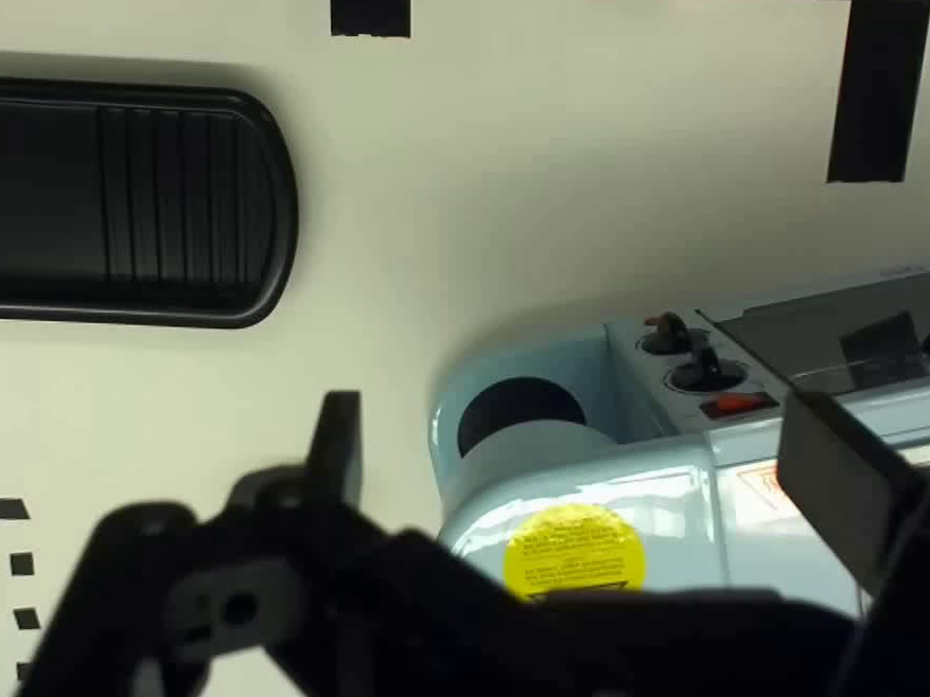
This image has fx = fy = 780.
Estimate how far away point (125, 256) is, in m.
0.530
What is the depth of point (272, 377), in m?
0.560
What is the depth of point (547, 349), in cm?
51.0
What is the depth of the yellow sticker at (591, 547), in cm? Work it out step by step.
Actual size ~ 6.3 cm
Endpoints: (504, 553), (642, 544)
Size in the image = sqrt((642 - 504)**2 + (553 - 544)**2) = 138 px
Depth = focal length * actual size / size in the image = 780 * 6.3 / 138 = 35.6 cm
